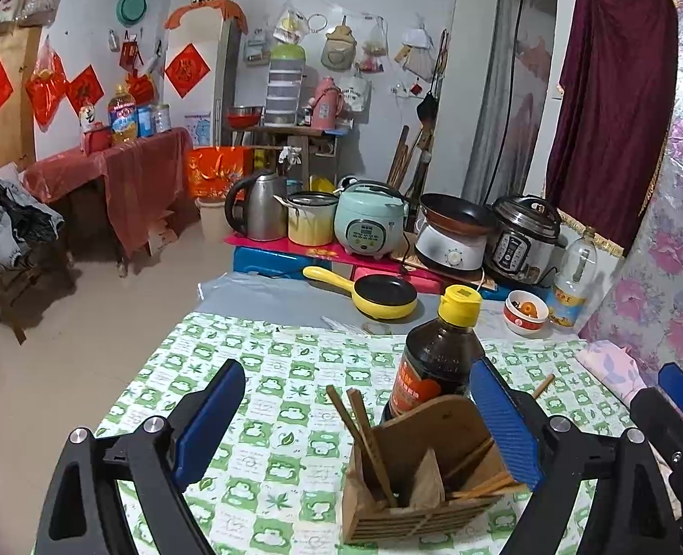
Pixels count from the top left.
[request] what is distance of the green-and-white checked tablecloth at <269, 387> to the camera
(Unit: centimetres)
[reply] 44.5 cm
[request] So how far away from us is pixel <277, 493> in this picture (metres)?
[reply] 0.286 m
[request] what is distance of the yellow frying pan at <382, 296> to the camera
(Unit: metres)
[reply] 0.669 m
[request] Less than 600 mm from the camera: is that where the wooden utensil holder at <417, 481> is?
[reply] yes
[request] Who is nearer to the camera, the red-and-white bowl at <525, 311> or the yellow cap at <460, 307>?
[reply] the yellow cap
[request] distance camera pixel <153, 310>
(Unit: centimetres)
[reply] 129.1 cm
